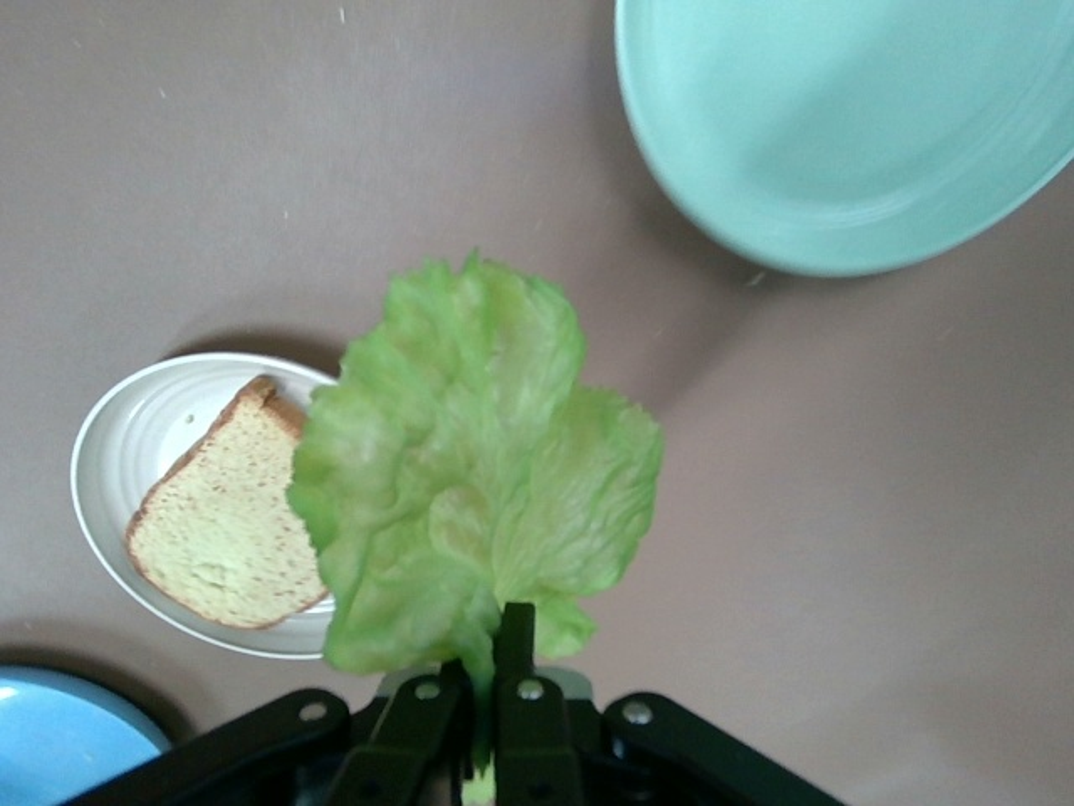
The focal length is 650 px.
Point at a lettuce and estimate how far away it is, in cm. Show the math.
Location: (467, 482)
Endpoints: (416, 663), (539, 279)
Size in the image = √((539 − 416)² + (663 − 279)²) = 403 px
Real size ≈ 8.4 cm
Depth = focal length × real size / size in the image = 650 × 8.4 / 403 = 13.5 cm
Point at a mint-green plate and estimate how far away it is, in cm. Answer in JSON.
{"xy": [841, 138], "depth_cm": 27.1}
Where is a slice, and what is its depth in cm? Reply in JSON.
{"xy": [218, 538], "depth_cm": 34.8}
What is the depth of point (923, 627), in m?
0.403
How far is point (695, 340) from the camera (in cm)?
32.1
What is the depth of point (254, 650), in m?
0.395
